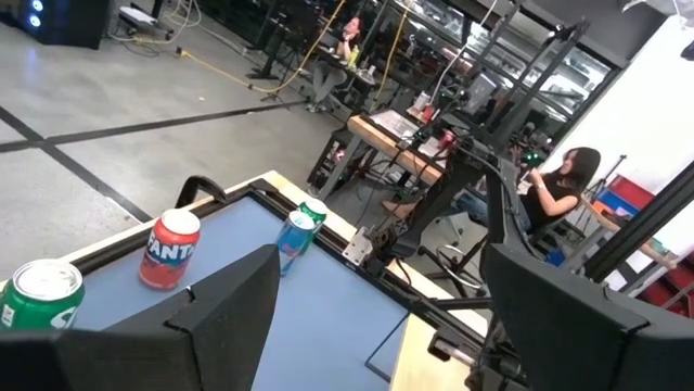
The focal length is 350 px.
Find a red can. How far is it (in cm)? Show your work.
Position in the image: (175, 237)
Endpoints: (152, 287), (185, 211)
Apparent span = sqrt((185 - 152)^2 + (287 - 211)^2) = 83 px
Actual span: about 12.8 cm
Depth = focal length * actual span / apparent span = 350 * 12.8 / 83 = 54.0 cm
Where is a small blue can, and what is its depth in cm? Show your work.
Position in the image: (299, 226)
Endpoints: (277, 236), (301, 248)
Apparent span = sqrt((301 - 277)^2 + (248 - 236)^2) = 27 px
Actual span: about 5.0 cm
Depth = focal length * actual span / apparent span = 350 * 5.0 / 27 = 64.8 cm
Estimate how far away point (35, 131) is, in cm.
173.8
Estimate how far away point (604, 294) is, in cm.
7.1
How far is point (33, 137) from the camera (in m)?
1.702
